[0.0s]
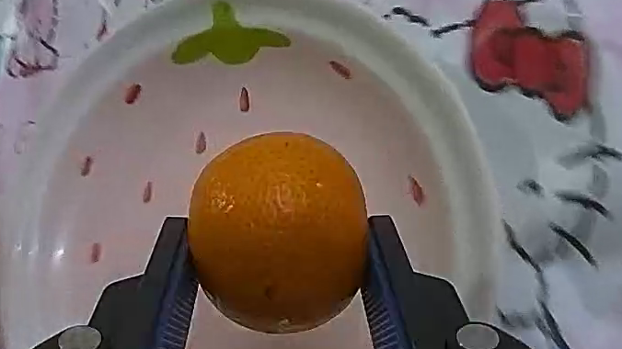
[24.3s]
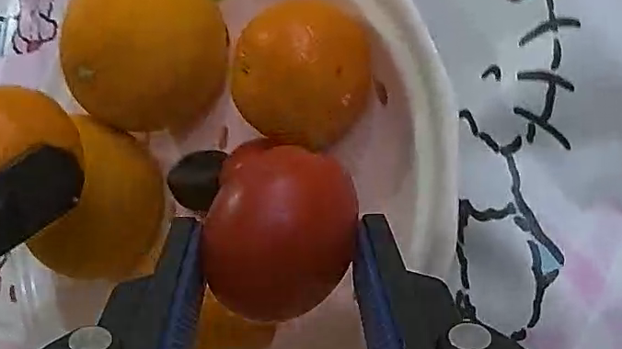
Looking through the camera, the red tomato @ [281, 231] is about 10.8 cm away.
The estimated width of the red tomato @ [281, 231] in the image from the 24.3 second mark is 3.2 cm.
